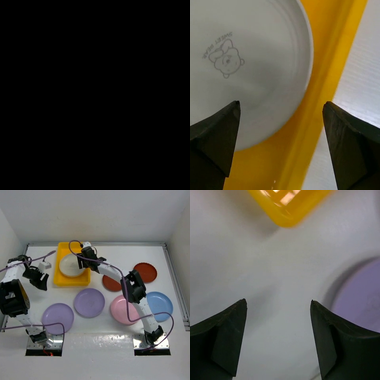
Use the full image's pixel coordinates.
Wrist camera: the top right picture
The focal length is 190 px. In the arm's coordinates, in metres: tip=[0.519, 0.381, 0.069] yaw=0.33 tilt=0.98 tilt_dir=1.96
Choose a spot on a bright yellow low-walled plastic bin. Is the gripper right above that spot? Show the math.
Bright yellow low-walled plastic bin: pixel (333, 56)
Where the gripper would land: (285, 104)
Error right in the image ≈ 0.046 m
Error up in the image ≈ 0.042 m
Image right, in the arm's axes = (cos(yaw), sin(yaw)) = (cos(0.33), sin(0.33)) = (0.946, 0.324)
Image up, in the arm's axes = (-sin(yaw), cos(yaw)) = (-0.324, 0.946)
Move = error right × image right + error up × image up = 0.046 × (0.946, 0.324) + 0.042 × (-0.324, 0.946) = (0.030, 0.055) m
Target = tip + move = (0.519, 0.381) + (0.030, 0.055) = (0.549, 0.436) m
Length of the move = √(0.030² + 0.055²) = 0.063 m
Lined up (within 0.02 m)? 0.063 ≥ 0.02, so no
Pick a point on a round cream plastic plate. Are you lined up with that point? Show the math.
Round cream plastic plate: pixel (224, 47)
Where the gripper would land: (285, 104)
Error right in the image ≈ -0.074 m
Error up in the image ≈ 0.068 m
Image right, in the arm's axes = (cos(yaw), sin(yaw)) = (cos(0.33), sin(0.33)) = (0.946, 0.324)
Image up, in the arm's axes = (-sin(yaw), cos(yaw)) = (-0.324, 0.946)
Move = error right × image right + error up × image up = -0.074 × (0.946, 0.324) + 0.068 × (-0.324, 0.946) = (-0.092, 0.040) m
Target = tip + move = (0.519, 0.381) + (-0.092, 0.040) = (0.427, 0.421) m
Length of the move = √((-0.092)² + 0.040²) = 0.100 m
Lined up (within 0.02 m)? 0.100 ≥ 0.02, so no
